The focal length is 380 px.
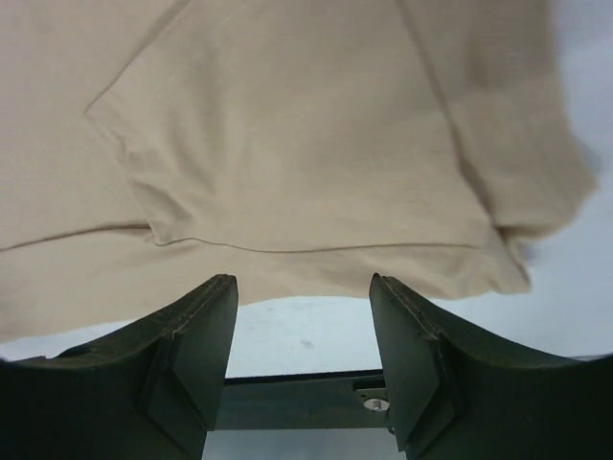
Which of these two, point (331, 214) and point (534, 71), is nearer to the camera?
point (534, 71)

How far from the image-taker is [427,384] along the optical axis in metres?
0.08

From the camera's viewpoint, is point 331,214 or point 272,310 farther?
point 272,310

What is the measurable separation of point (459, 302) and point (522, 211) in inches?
3.69

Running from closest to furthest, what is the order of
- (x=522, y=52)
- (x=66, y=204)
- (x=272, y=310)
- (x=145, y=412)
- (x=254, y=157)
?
(x=145, y=412), (x=522, y=52), (x=254, y=157), (x=66, y=204), (x=272, y=310)

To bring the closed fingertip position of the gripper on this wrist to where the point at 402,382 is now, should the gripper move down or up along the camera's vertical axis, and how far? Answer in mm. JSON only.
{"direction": "down", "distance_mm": 21}

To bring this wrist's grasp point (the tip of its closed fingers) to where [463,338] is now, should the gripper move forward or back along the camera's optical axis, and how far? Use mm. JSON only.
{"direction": "back", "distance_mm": 68}

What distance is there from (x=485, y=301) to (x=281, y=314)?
16.7cm

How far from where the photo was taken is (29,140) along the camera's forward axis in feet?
0.75

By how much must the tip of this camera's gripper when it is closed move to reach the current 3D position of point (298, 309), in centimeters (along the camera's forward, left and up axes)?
(17.6, 0.6, -4.5)

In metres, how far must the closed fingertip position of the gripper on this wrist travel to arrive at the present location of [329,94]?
0.10

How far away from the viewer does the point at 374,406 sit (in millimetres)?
423

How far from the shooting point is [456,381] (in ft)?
0.22

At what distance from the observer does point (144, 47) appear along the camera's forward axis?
183mm

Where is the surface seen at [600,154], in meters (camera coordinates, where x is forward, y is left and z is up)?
(0.193, -0.150, 0.042)

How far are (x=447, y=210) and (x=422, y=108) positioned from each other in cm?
6.9

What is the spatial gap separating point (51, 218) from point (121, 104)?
0.13m

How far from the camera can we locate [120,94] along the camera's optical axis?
0.20 m

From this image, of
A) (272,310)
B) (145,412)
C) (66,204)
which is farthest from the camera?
(272,310)

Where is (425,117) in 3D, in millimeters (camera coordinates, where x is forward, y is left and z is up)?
(191, -59, 60)

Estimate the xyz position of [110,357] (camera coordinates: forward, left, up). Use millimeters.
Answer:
(66, 35, -22)

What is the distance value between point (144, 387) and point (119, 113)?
0.19 metres

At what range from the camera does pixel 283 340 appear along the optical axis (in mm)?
365

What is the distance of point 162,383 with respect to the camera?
0.07m

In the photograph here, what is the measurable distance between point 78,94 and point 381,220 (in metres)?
0.19

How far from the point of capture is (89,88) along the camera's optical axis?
201 mm

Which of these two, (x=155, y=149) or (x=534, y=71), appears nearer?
(x=534, y=71)
